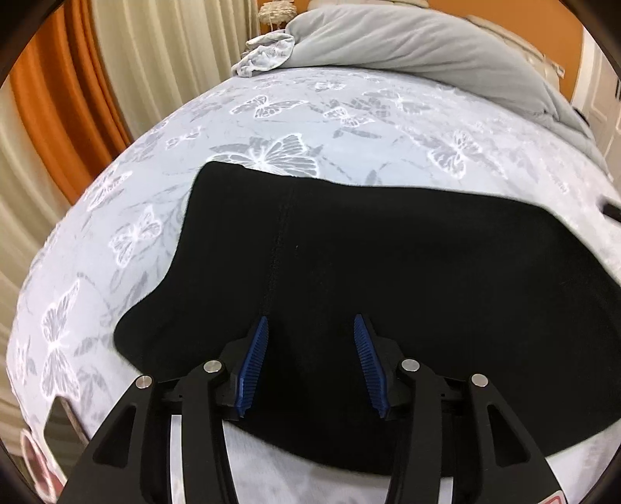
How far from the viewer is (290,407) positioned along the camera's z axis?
10.5 centimetres

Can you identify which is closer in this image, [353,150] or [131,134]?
[353,150]

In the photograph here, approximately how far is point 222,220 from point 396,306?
12.4cm

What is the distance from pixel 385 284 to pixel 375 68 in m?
0.745

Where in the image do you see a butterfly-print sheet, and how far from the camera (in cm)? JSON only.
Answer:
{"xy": [349, 128], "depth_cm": 27.9}

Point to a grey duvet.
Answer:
[427,43]

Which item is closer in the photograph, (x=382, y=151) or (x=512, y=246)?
(x=512, y=246)

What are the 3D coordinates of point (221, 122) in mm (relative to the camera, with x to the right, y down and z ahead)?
(-143, -217, 315)

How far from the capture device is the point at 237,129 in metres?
0.292

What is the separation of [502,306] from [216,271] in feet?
0.618

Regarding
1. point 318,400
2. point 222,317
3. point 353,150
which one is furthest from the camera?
point 353,150

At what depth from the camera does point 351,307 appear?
12.9 cm

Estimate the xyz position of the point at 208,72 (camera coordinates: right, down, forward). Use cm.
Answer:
(-63.4, -115.5, 103.0)

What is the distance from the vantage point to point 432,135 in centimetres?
27.9

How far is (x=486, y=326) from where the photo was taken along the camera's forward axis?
11.6 centimetres

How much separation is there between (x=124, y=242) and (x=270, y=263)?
16.8 centimetres

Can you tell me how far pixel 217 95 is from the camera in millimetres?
420

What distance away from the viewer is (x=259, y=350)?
0.094 m

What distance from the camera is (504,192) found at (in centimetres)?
21.4
